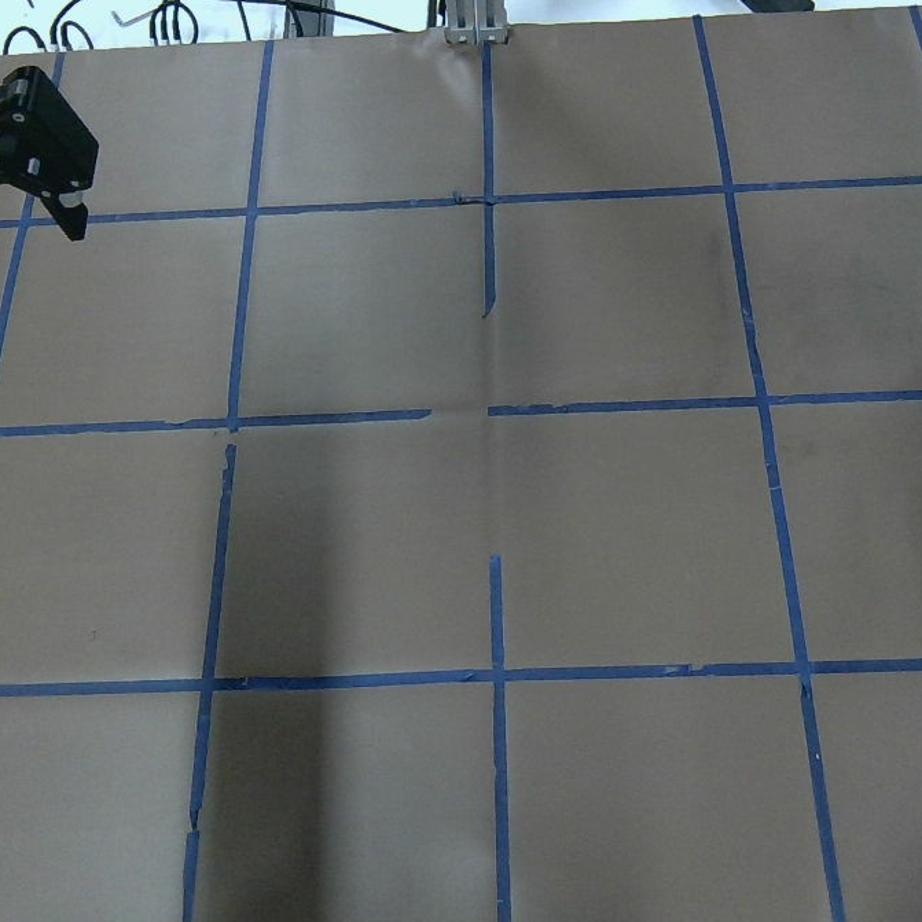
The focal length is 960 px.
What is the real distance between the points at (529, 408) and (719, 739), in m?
0.324
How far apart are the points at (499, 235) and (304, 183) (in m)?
0.215
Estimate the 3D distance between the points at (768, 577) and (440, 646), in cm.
28.1
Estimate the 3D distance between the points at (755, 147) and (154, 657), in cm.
75.9
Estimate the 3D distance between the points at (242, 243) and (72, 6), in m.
0.504
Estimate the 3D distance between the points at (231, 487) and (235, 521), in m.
0.033
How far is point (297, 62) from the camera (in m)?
1.079
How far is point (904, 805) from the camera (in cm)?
72.9
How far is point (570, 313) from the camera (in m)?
0.920
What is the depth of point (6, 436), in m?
0.900
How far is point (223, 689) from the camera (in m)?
0.795
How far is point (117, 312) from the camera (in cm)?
95.0
